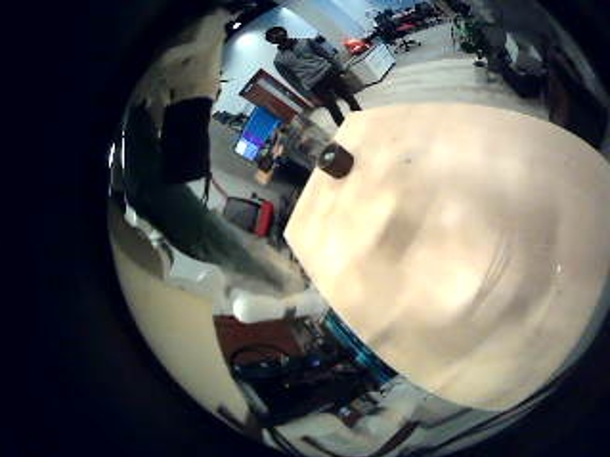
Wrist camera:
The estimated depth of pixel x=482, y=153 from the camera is 11 cm.
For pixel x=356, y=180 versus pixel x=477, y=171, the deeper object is pixel x=356, y=180.
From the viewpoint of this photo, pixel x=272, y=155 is 129 cm away.
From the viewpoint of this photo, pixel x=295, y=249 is 69 cm away.
